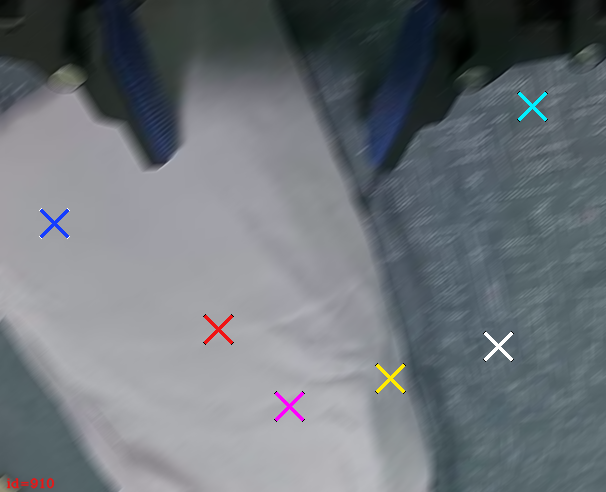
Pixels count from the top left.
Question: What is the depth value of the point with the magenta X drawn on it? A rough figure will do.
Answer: Approx. 7 in.

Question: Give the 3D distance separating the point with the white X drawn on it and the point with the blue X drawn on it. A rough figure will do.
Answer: Approx. 8 in.

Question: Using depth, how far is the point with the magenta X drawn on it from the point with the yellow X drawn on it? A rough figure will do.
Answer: Approx. 2 in.

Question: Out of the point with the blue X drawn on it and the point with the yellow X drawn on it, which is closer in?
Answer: The point with the blue X drawn on it.

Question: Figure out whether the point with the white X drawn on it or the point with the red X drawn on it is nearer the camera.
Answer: The point with the red X drawn on it.

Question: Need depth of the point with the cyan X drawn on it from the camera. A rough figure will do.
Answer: Approx. 5 in.

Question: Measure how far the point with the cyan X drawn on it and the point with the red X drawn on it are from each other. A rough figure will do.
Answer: Approx. 6 in.

